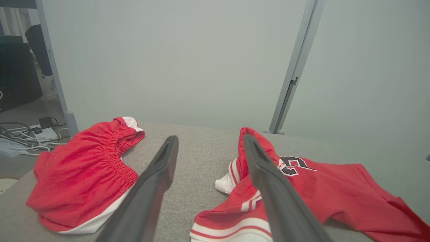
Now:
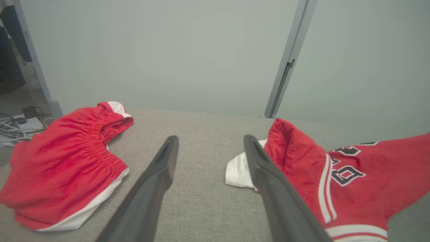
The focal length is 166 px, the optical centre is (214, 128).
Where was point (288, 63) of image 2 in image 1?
[292, 80]
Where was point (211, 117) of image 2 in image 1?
[217, 132]
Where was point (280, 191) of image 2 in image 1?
on the gripper
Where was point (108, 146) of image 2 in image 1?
[121, 157]
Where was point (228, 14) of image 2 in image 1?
[234, 36]
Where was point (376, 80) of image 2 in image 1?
[379, 97]
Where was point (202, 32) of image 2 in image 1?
[210, 53]
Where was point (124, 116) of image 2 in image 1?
[137, 130]
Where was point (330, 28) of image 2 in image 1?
[331, 48]
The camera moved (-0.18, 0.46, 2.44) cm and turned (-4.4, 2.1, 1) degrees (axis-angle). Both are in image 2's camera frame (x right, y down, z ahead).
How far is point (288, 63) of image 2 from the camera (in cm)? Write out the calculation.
In image 1: (292, 80)
Lens distortion: small
Without the rotation = (292, 80) rotated by (4.4, -2.1, -1) degrees = (286, 65)
Disparity in x = 286 - 288 = -2 px, too small to triangulate
Depth: about 68.8 cm
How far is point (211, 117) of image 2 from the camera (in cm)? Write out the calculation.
In image 1: (217, 132)
Lens distortion: small
Without the rotation = (217, 132) rotated by (4.4, -2.1, -1) degrees = (211, 119)
Disparity in y = 119 - 117 = 2 px, too small to triangulate
Depth: about 45.0 cm
